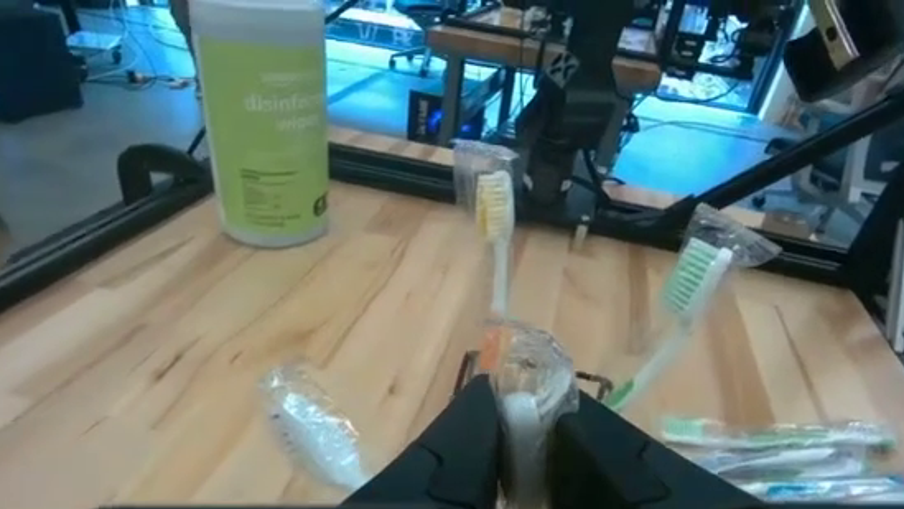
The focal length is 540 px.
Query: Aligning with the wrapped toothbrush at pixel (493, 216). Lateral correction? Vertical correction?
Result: Left by 0.1 centimetres, then up by 1.0 centimetres.
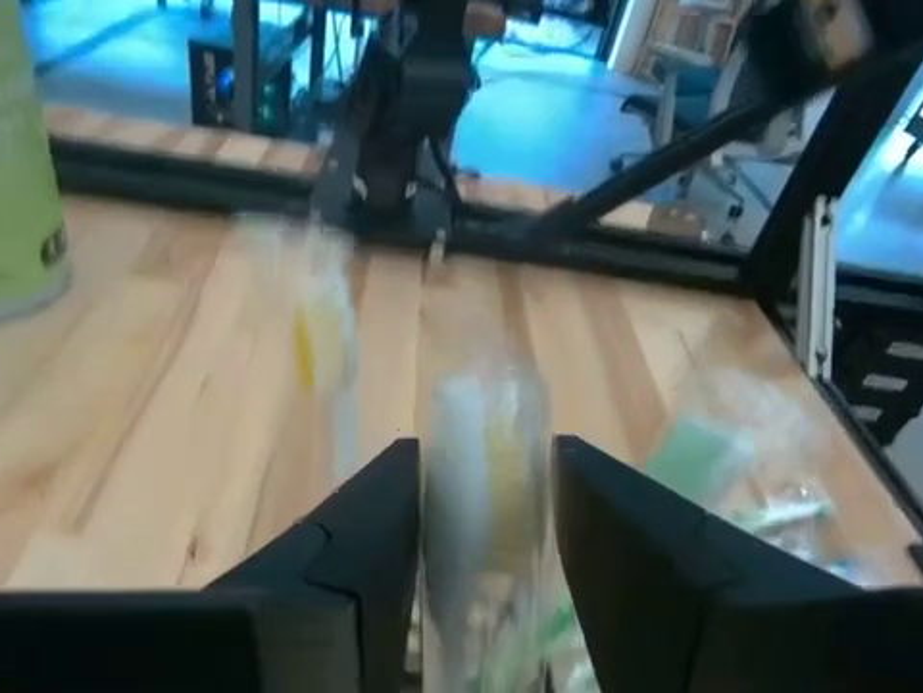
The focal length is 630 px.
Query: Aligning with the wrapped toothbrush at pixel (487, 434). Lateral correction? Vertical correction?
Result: Left by 0.2 centimetres, then up by 1.0 centimetres.
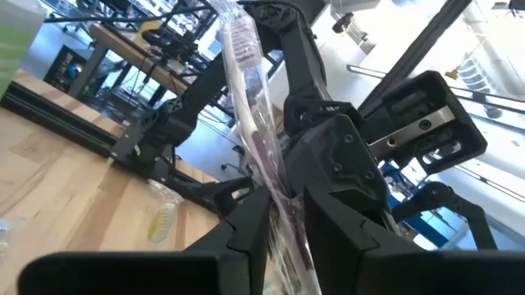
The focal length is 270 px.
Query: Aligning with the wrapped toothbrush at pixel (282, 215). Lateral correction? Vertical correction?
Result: Left by 0.2 centimetres, then down by 1.1 centimetres.
